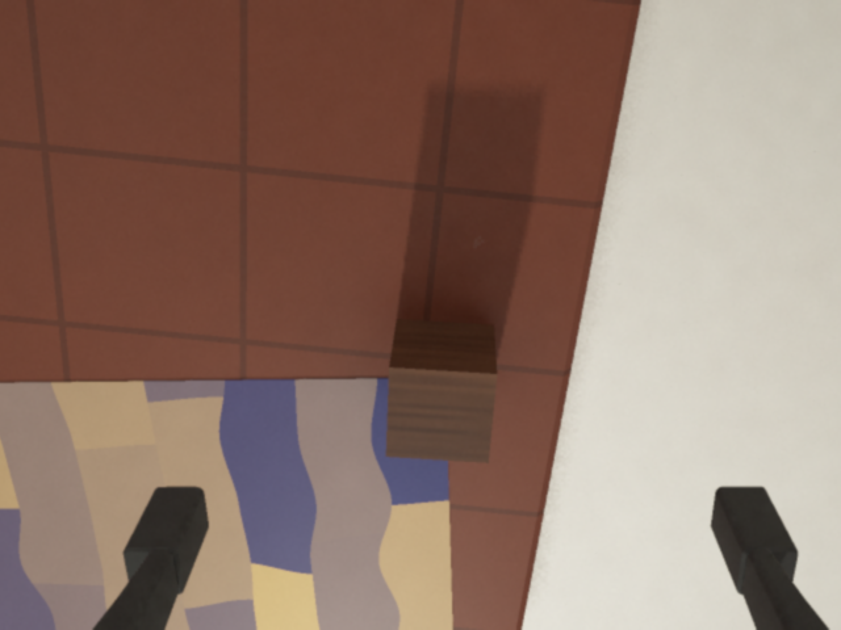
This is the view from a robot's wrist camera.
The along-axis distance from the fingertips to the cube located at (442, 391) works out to 31 millimetres.
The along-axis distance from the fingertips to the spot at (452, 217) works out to 52 millimetres.
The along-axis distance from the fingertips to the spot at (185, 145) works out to 52 millimetres.
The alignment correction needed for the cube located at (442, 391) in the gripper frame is 3 millimetres left and 5 millimetres up.
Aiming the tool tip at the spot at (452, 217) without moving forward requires 1 millimetre left and 36 millimetres up.
